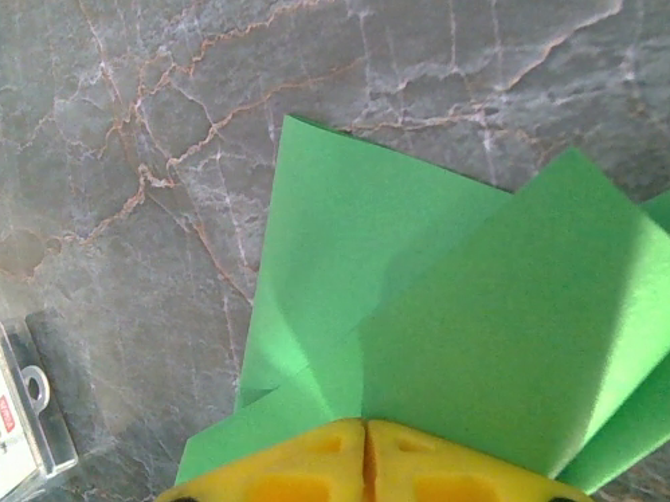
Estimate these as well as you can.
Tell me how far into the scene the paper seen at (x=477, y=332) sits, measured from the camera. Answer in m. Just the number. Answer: 0.072
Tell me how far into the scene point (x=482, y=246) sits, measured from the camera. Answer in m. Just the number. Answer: 0.070
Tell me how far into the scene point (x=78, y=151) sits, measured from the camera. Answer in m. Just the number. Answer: 0.147
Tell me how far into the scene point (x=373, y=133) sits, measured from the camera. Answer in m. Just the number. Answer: 0.082
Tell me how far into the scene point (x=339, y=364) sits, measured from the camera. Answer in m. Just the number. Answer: 0.091
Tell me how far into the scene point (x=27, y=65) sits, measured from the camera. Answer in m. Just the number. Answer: 0.158
